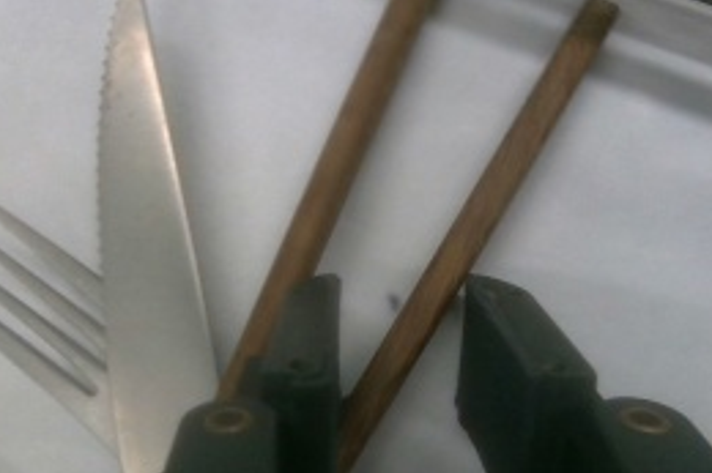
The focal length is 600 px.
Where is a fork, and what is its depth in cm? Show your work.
Location: (67, 370)
Opposite edges: (7, 355), (84, 266)
Apparent span = √((84 − 7)² + (355 − 266)²) = 118 px
Actual span ≈ 2.4 cm
Depth = focal length × actual span ÷ apparent span = 600 × 2.4 ÷ 118 = 12.2 cm
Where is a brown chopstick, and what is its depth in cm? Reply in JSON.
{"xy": [379, 386], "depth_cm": 11.2}
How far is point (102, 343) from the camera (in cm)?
11.9
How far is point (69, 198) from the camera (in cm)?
12.5
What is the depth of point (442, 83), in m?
0.120
